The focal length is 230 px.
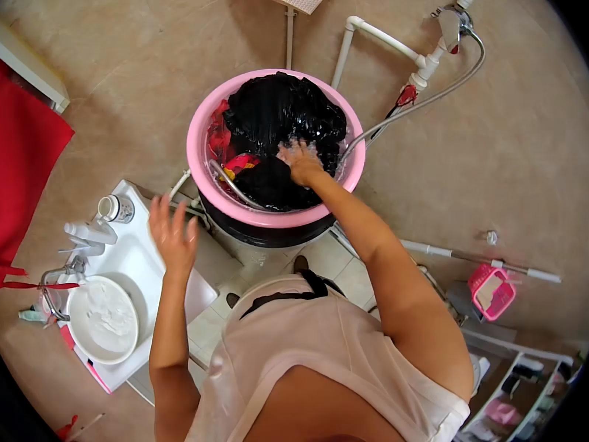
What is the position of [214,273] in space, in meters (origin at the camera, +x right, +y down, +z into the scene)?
(-0.457, 0.311, 1.232)

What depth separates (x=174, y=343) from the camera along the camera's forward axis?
13.81 inches

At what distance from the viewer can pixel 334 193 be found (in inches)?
17.97

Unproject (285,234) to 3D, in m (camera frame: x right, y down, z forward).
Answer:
(-0.027, 0.041, 0.662)

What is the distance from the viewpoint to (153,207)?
1.207 ft

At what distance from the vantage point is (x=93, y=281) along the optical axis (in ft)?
1.973

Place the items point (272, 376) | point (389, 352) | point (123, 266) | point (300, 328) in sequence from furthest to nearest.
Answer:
point (123, 266)
point (300, 328)
point (272, 376)
point (389, 352)

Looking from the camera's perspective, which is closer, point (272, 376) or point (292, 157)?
point (272, 376)

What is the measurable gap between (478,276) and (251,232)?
1060 mm

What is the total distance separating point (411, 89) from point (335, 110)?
9.03 inches

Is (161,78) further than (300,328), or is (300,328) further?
(161,78)

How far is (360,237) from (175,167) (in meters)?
0.769

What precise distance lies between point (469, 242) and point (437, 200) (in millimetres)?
300

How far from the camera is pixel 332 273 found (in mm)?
1488

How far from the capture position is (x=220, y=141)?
1.688 feet

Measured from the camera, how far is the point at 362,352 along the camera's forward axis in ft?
0.741

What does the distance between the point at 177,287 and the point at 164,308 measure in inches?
2.15

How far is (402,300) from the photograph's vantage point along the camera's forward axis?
258 mm

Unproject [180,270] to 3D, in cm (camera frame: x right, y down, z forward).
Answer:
(-21.4, 9.6, 38.5)

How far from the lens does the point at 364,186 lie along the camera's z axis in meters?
1.308

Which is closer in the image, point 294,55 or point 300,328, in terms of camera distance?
point 300,328

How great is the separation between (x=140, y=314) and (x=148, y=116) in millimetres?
754

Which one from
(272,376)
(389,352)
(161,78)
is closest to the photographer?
(389,352)
